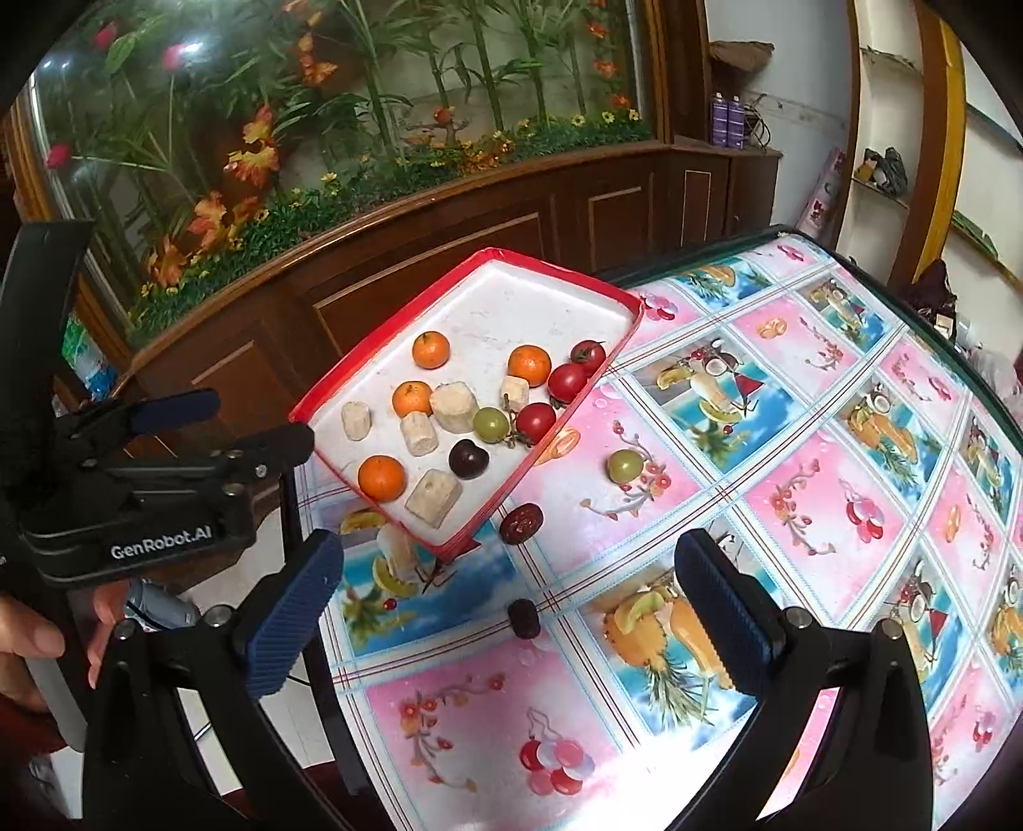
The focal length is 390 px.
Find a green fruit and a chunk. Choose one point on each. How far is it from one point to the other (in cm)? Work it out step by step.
Green fruit: at (623, 463), depth ≈ 25.9 cm
Chunk: at (438, 489), depth ≈ 25.4 cm
Offset across the image ≈ 12.5 cm
Depth offset = 25.9 - 25.4 = 0.5 cm
Straight-line distance = √(offset across the image² + depth offset²) = √(12.5² + 0.5²) = 12.5 cm
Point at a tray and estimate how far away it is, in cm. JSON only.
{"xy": [499, 301], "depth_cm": 40.4}
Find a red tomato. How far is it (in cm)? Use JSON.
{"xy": [587, 353], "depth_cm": 30.5}
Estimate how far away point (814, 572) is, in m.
0.195
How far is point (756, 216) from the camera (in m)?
1.205
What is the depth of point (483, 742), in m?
0.170
